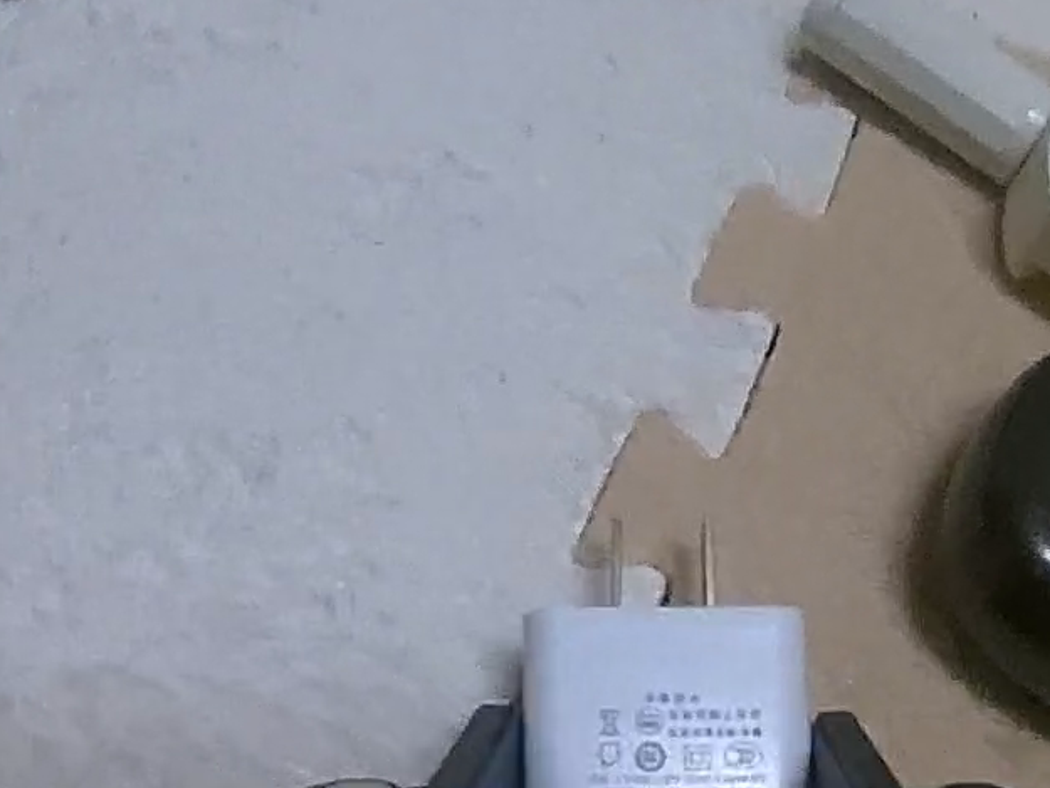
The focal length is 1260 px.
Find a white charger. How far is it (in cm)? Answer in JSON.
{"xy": [666, 726], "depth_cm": 13.9}
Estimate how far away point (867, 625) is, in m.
0.181
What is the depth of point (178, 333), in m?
0.188
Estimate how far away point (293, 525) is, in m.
0.178
